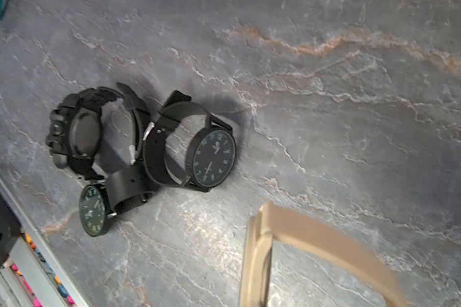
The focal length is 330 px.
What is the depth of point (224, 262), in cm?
23.6
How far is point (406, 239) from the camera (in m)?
0.196
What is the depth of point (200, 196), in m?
0.249
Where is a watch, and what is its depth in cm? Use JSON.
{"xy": [212, 149], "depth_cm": 22.2}
